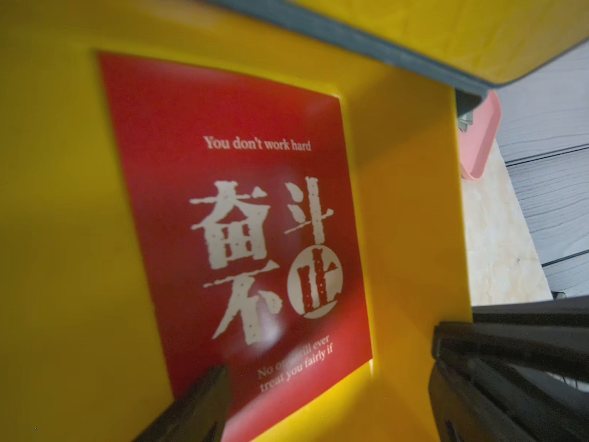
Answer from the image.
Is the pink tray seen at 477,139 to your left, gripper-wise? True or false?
false

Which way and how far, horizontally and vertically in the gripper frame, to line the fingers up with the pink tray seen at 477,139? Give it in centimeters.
25.2 centimeters to the right, then 3.5 centimeters up

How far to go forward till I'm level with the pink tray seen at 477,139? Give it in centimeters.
36.0 centimeters

